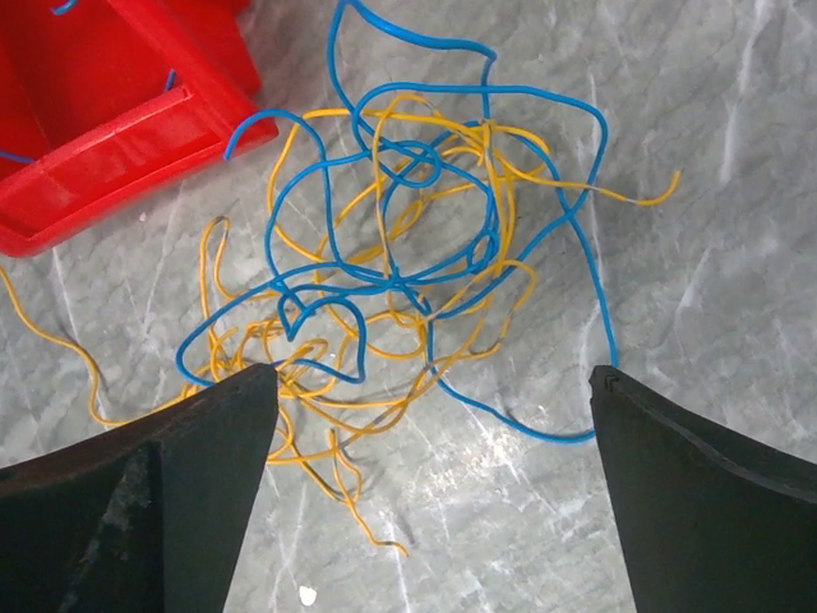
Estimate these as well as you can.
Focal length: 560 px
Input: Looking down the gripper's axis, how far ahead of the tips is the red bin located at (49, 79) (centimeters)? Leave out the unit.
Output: 13.0
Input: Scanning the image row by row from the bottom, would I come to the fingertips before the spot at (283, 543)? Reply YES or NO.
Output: NO
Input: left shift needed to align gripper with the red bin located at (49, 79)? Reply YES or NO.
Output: YES
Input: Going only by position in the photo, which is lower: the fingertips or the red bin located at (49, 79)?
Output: the fingertips
